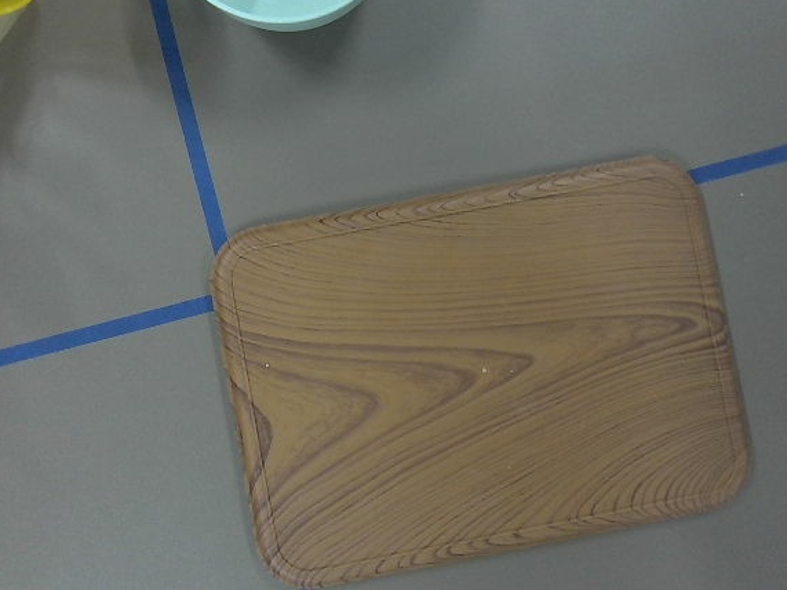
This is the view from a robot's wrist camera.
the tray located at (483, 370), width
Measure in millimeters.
roughly 217mm

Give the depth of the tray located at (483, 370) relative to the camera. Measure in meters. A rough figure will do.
roughly 0.39m

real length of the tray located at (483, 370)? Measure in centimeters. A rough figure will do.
roughly 30cm

